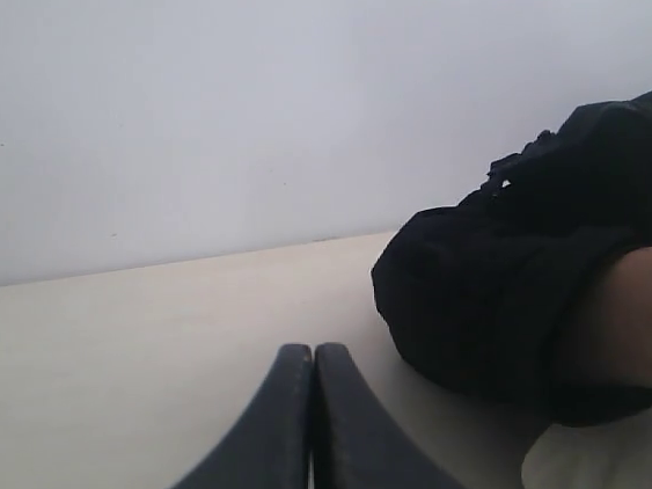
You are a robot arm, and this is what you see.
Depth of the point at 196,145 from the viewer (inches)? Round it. 26 inches
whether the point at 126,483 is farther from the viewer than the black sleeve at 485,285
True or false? True
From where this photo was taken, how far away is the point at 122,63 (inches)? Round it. 24 inches
